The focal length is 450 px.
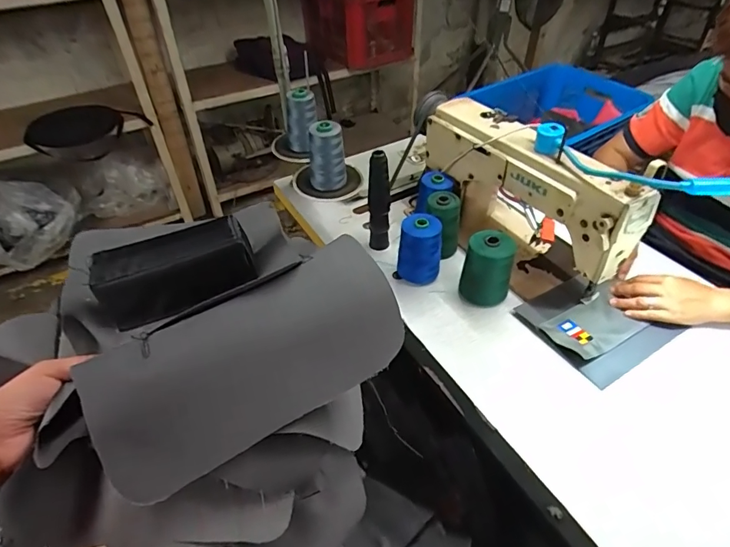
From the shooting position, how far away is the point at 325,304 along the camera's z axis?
1.116 feet

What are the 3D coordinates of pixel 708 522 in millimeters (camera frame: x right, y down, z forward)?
(393, 285, 511)

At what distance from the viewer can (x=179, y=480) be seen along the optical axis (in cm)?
28.4

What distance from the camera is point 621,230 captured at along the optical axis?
61.9 cm

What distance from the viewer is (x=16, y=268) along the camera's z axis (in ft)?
5.834

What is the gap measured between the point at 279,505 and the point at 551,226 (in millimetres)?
764

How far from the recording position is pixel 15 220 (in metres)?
1.701

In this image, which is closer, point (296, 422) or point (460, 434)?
point (296, 422)

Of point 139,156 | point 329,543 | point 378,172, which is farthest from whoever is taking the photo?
point 139,156

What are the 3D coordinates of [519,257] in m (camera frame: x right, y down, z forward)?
(0.290, -0.029, 0.838)

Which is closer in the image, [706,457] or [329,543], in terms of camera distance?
[329,543]

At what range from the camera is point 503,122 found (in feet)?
2.596

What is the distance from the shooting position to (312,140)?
2.314 ft

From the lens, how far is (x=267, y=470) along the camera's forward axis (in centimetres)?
33.5

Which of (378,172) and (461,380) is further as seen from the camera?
(378,172)

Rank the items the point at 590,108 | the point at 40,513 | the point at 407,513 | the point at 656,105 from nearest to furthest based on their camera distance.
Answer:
the point at 40,513
the point at 407,513
the point at 656,105
the point at 590,108

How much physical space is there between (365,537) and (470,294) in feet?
1.349

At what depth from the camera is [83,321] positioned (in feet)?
1.333

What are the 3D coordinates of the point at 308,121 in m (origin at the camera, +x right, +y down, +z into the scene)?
(-0.106, -0.285, 0.836)

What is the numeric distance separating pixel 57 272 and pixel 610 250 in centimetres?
200.9

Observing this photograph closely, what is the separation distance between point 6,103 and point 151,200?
2.464 feet

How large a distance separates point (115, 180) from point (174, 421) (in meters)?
1.930

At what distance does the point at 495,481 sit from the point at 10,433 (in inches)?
22.93
